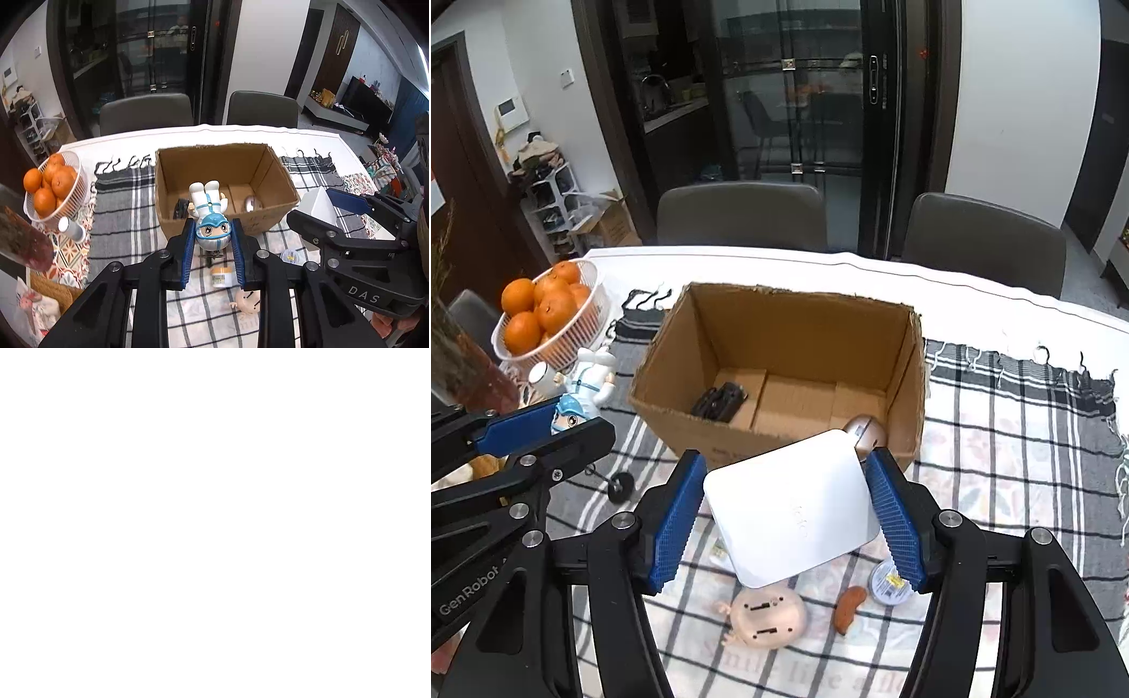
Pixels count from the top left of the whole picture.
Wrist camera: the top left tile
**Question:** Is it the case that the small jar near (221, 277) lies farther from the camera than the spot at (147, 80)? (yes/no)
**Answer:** No.

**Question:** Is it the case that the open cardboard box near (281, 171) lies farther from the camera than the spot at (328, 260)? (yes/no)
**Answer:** Yes.

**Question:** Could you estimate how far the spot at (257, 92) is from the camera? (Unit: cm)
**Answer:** 63.4cm.

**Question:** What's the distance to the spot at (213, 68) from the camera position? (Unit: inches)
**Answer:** 47.4in.

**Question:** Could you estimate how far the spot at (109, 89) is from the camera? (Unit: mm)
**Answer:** 1499mm.

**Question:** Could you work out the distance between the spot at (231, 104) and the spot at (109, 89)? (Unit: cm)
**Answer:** 181.4cm.

